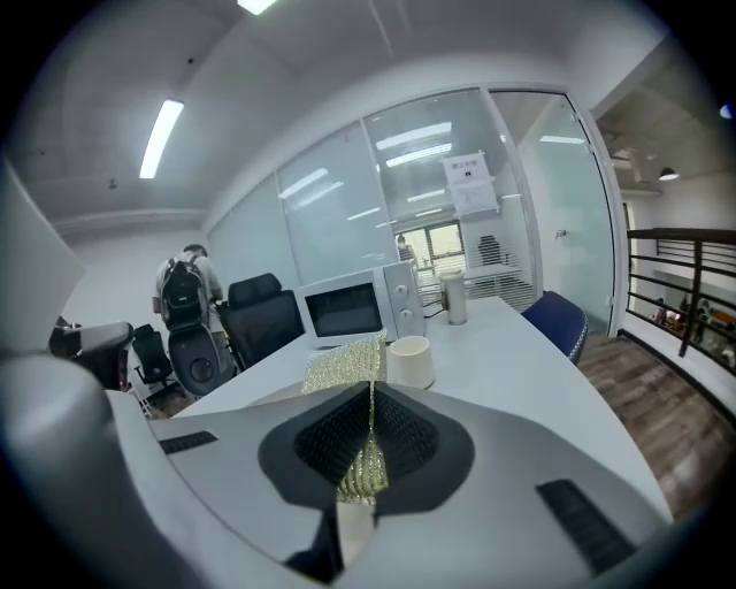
what is distance between point (331, 208) and point (277, 153)
Use cm.
110.1 cm
Do you think point (369, 139) or point (528, 216) is closer to the camera?
point (528, 216)
Point (277, 153) — depth? Use cm.
150.7 cm
Can you see whether point (246, 329) or point (276, 227) is farther from the camera?
point (276, 227)
